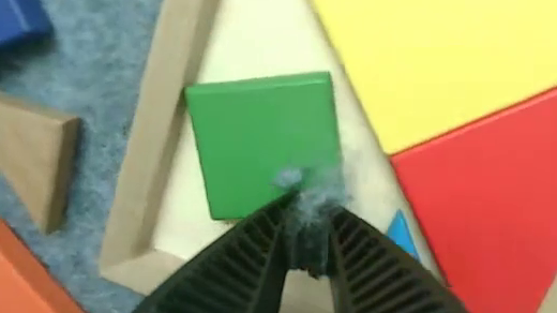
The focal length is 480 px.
Slicing the image top to bottom at a point between the green square and the yellow triangle located at column 446, row 38, would the green square be in the left or right half? left
A person stands opposite the camera, facing it. Is 'reach left from the small blue triangle located at column 397, row 227' the right advice for getting the green square? no
Rotating the picture 90 degrees counterclockwise, which would sit farther right, the green square or the yellow triangle located at column 446, row 38? the green square
